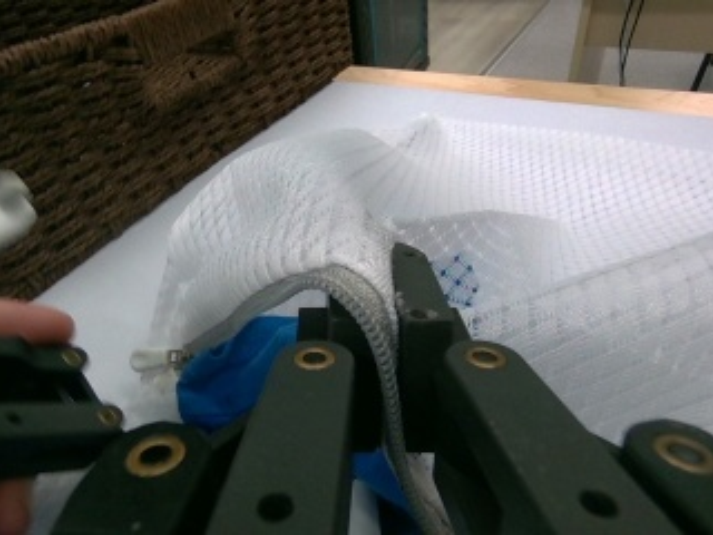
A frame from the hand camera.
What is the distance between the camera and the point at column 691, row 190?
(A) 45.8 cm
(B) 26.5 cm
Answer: (B)
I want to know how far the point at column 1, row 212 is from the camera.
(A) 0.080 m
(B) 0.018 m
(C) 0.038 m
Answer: (A)
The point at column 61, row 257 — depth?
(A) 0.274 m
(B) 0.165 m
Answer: (A)
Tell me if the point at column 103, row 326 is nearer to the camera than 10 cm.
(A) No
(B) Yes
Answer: (A)
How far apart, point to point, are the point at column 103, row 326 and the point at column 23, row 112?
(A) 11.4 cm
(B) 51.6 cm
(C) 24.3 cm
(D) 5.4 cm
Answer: (A)
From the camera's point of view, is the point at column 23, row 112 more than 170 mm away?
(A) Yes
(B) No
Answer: (A)
